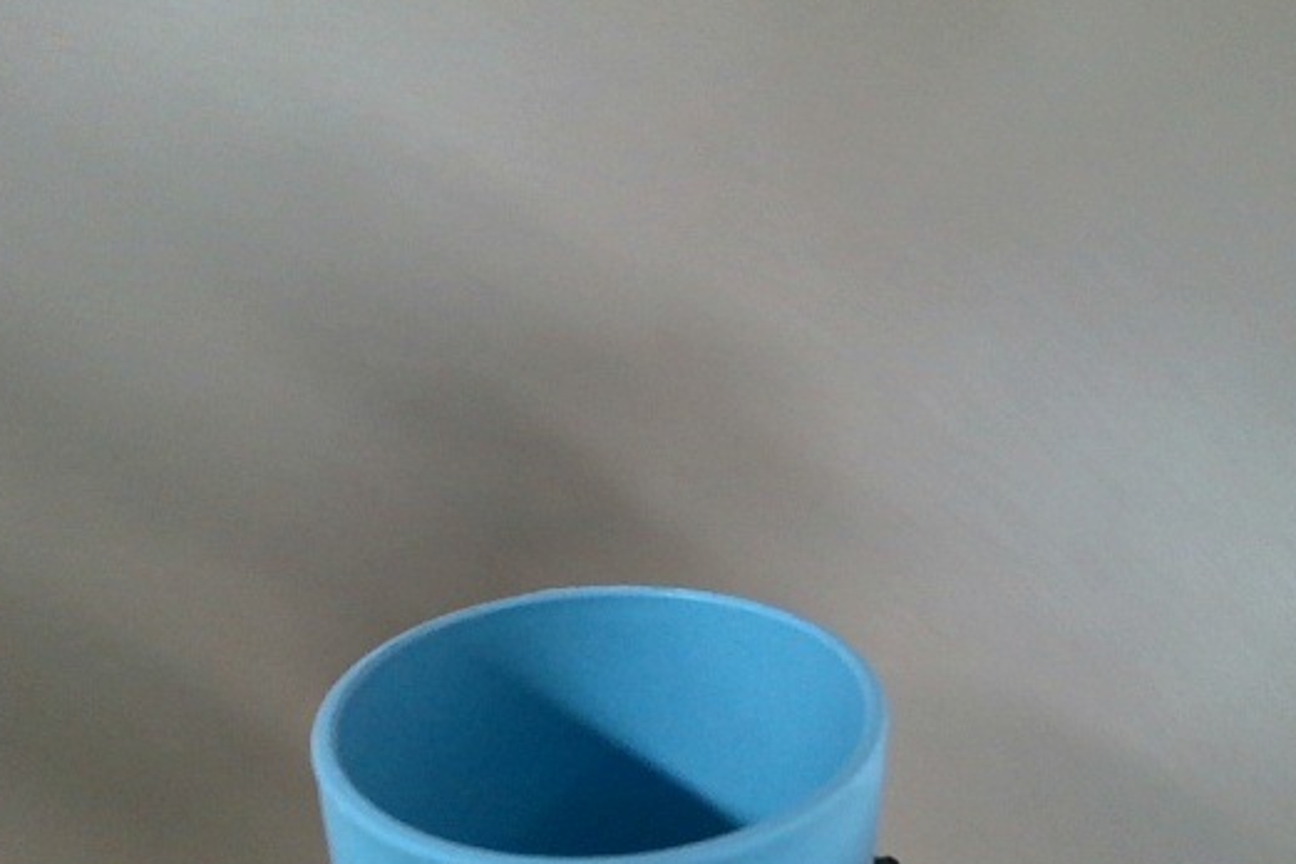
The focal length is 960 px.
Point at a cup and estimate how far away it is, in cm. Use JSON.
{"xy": [597, 798], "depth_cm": 17.1}
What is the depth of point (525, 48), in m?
0.294
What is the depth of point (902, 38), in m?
0.278
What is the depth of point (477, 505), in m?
0.318
